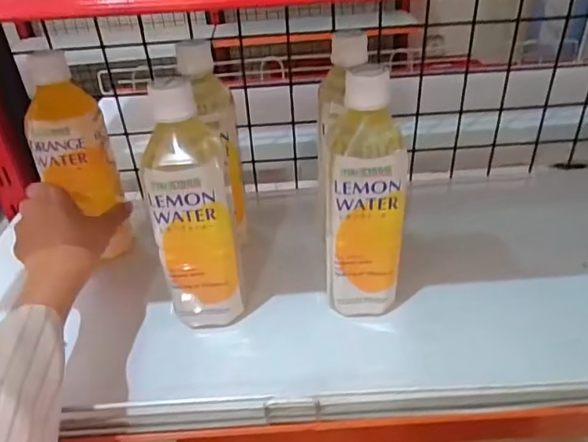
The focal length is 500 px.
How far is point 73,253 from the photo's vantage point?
370 millimetres

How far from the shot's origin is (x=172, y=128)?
0.35 metres

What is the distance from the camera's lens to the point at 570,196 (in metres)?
0.83

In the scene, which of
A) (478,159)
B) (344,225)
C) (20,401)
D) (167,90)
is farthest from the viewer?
(478,159)

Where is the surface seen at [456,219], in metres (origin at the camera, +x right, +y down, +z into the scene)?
(0.219, -0.002, 0.673)

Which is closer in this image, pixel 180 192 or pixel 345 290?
pixel 180 192

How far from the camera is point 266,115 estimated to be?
59.4 centimetres

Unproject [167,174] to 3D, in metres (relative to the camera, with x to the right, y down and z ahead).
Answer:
(-0.088, -0.032, 0.347)

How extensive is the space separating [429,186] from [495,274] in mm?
170

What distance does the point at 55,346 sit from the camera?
0.31m

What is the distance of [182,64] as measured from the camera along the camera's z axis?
428 millimetres

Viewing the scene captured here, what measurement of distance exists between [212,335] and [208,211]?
0.12m

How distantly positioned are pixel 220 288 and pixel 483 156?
39.2 centimetres

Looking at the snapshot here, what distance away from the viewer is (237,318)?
0.44 meters

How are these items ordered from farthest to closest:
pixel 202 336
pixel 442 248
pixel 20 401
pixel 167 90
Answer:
pixel 442 248
pixel 202 336
pixel 167 90
pixel 20 401

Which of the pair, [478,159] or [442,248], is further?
[442,248]

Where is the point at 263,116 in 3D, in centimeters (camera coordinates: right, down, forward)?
(-3.6, -12.4, 59.6)

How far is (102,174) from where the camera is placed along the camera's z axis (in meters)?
0.46

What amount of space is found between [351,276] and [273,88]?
265 millimetres

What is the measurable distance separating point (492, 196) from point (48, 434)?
571 mm

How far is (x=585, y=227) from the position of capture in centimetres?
81.9

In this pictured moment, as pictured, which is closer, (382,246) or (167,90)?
(167,90)

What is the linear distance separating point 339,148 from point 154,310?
222 mm
